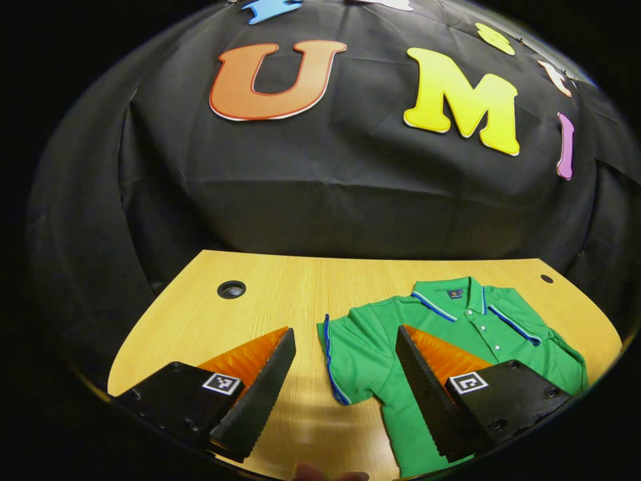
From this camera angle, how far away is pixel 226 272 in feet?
1.278

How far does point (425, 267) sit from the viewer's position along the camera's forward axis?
439mm

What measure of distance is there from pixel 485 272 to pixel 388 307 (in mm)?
306

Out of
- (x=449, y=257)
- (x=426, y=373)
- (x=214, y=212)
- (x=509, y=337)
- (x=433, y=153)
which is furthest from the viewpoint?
(x=449, y=257)

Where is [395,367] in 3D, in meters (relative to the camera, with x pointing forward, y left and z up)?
(0.206, -0.086, -0.176)

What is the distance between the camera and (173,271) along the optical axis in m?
0.480

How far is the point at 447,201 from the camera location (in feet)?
1.363

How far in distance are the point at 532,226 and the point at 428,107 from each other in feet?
1.671

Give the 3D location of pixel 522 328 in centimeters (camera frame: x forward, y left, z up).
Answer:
(20.6, -33.4, -17.1)

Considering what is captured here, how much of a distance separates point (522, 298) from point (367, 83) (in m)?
0.615

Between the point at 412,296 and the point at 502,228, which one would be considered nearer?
the point at 412,296

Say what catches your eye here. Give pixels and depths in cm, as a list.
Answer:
- wooden table (258, 300): 32.3 cm
- green polo shirt (485, 334): 22.3 cm

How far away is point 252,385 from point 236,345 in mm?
193

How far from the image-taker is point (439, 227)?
0.445 meters

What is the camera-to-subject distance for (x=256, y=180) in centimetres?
40.6

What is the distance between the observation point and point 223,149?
0.375m

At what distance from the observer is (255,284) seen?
0.366m

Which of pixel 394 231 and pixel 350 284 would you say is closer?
pixel 350 284
